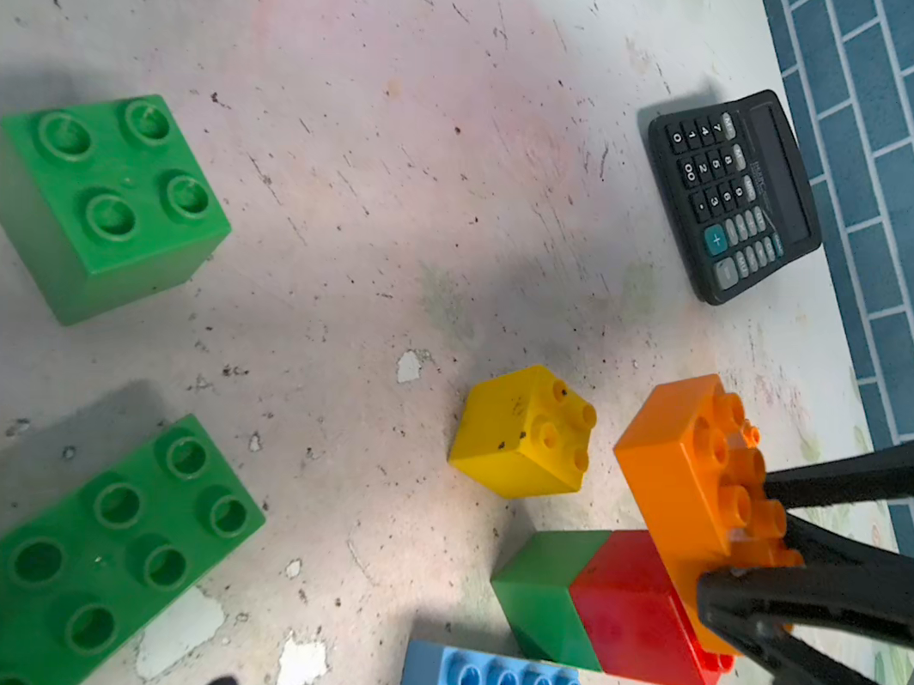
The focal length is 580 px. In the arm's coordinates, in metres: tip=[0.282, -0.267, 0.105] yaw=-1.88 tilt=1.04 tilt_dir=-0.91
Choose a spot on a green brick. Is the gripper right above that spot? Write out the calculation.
Green brick: pixel (18, 622)
Going straight down, the gripper lands at: (269, 634)
Offset right in the picture ≈ -0.058 m
Offset up in the picture ≈ 0.007 m
Picture right, in the arm's axes = (cos(yaw), sin(yaw)) = (cos(-1.88), sin(-1.88)) = (-0.304, -0.953)
Picture up, in the arm's axes = (-sin(yaw), cos(yaw)) = (0.953, -0.304)
Move = offset right × picture right + offset up × picture up = -0.058 × (-0.304, -0.953) + 0.007 × (0.953, -0.304) = (0.024, 0.053) m
New position = tip + move = (0.282, -0.267) + (0.024, 0.053) = (0.306, -0.214) m
Length of the move = √(0.024² + 0.053²) = 0.058 m
Lined up (within 0.02 m)? 0.058 ≥ 0.02, so no
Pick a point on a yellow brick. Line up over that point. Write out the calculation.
Yellow brick: pixel (527, 421)
Going straight down, the gripper lands at: (269, 634)
Offset right in the picture ≈ 0.060 m
Offset up in the picture ≈ 0.057 m
Picture right, in the arm's axes = (cos(yaw), sin(yaw)) = (cos(-1.88), sin(-1.88)) = (-0.304, -0.953)
Picture up, in the arm's axes = (-sin(yaw), cos(yaw)) = (0.953, -0.304)
Move = offset right × picture right + offset up × picture up = 0.060 × (-0.304, -0.953) + 0.057 × (0.953, -0.304) = (0.036, -0.075) m
New position = tip + move = (0.282, -0.267) + (0.036, -0.075) = (0.318, -0.342) m
Length of the move = √(0.036² + (-0.075)²) = 0.083 m
Lined up before the move (within 0.02 m)? 0.083 ≥ 0.02, so no
